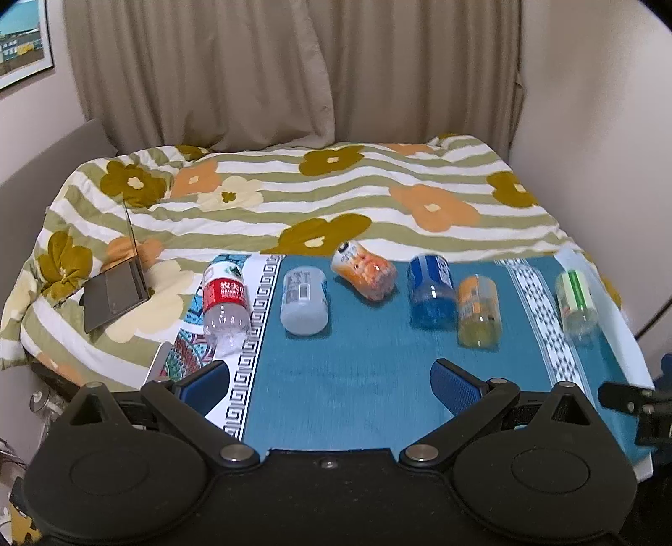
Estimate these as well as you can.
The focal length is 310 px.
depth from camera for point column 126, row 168 1079 millimetres
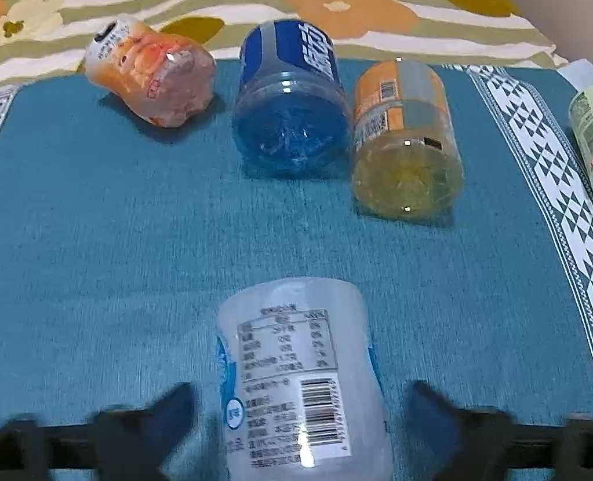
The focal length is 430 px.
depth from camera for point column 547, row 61 604 millimetres
